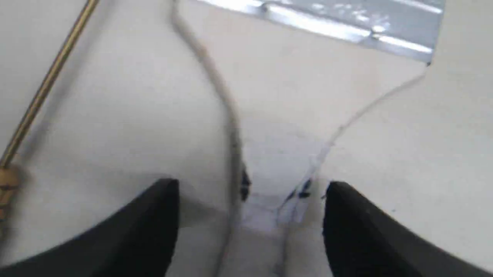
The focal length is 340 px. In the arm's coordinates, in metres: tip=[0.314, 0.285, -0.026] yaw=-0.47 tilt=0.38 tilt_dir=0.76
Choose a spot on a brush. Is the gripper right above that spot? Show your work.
Brush: at (277, 161)
Spot straight below the gripper: (251, 202)
Offset right in the image ≈ 0.009 m
Offset up in the image ≈ 0.015 m
Image right, in the arm's axes = (cos(yaw), sin(yaw)) = (cos(-0.47), sin(-0.47)) = (0.892, -0.453)
Image up, in the arm's axes = (-sin(yaw), cos(yaw)) = (0.453, 0.892)
Move = offset right × image right + offset up × image up = 0.009 × (0.892, -0.453) + 0.015 × (0.453, 0.892) = (0.015, 0.009) m
New position = tip + move = (0.314, 0.285) + (0.015, 0.009) = (0.329, 0.294) m
Length of the move = √(0.015² + 0.009²) = 0.017 m
Lined up (within 0.02 m)? 0.017 < 0.02, so yes
